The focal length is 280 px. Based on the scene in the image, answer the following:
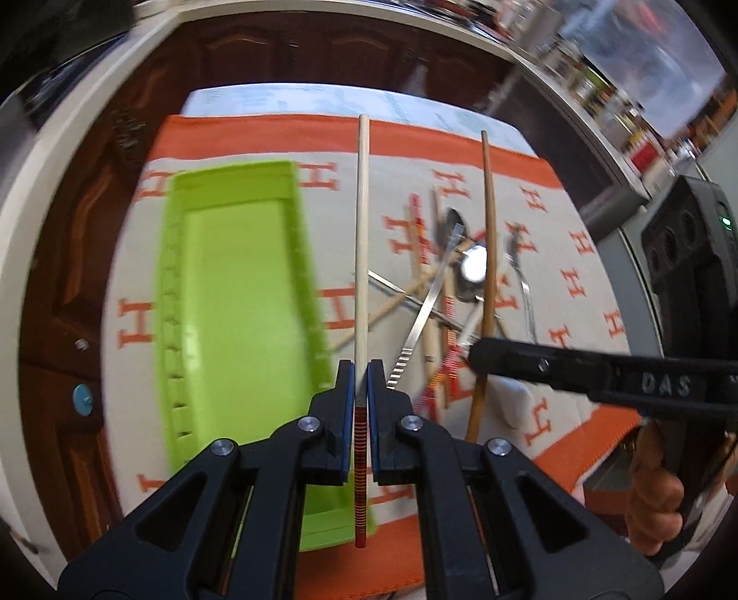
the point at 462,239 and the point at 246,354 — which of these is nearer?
the point at 246,354

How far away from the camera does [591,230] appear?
620 millimetres

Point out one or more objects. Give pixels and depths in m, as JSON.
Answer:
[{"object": "pale chopstick", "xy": [361, 240], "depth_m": 0.131}, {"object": "green tray", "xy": [240, 296], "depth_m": 0.217}, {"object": "orange-and-cream cloth", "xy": [577, 296], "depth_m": 0.326}]

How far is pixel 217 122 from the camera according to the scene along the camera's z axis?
286 mm

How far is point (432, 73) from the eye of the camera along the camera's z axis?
0.743 m

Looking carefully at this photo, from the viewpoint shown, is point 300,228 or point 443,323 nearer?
point 300,228

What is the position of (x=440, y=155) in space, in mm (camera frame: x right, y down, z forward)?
(112, -189, 358)

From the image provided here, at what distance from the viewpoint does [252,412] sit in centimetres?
18.5

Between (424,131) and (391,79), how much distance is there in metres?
0.592

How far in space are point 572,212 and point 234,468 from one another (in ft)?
1.929

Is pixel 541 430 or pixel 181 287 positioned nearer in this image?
pixel 181 287

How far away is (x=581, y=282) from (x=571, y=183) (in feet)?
1.728

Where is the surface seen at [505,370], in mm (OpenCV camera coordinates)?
(67, 37, 116)

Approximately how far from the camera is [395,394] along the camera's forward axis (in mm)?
95

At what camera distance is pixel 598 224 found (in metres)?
0.591

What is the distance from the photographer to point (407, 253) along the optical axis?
0.275 metres

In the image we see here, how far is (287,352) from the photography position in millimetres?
210

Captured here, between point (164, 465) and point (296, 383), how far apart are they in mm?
133
